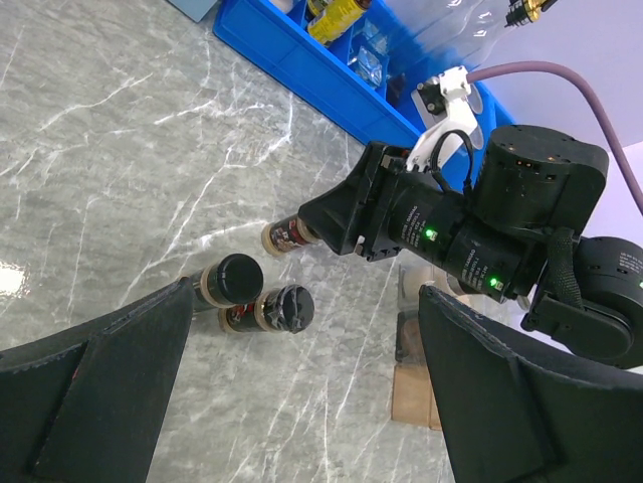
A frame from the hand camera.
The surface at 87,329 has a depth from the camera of 9.6cm.
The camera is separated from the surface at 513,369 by 7.5cm.
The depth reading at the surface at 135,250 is 36.0cm.
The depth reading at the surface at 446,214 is 29.2cm.
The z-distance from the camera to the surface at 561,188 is 23.1cm.
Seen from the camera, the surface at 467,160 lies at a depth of 70.7cm.
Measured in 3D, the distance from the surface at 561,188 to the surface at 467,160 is 50.6cm.
